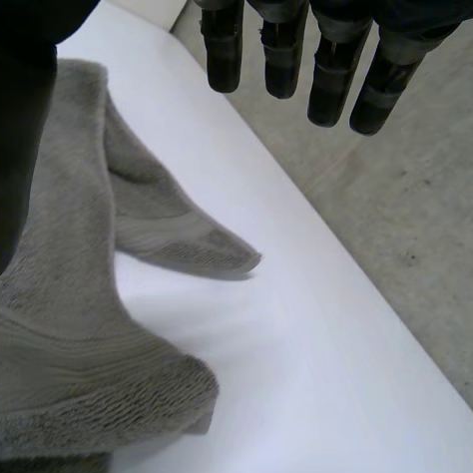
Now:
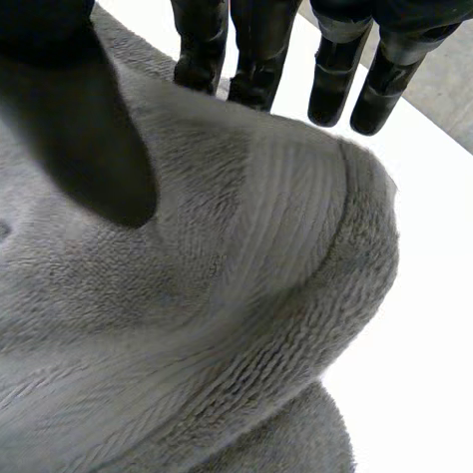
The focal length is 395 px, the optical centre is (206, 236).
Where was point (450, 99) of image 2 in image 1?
[309, 167]
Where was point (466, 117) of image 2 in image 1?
[319, 184]
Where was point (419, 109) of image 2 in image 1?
[286, 171]
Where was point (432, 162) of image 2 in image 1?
[284, 216]
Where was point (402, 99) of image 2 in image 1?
[273, 160]
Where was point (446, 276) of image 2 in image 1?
[268, 314]
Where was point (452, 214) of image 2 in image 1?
[288, 262]
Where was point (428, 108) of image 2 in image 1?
[293, 172]
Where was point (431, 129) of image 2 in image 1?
[291, 190]
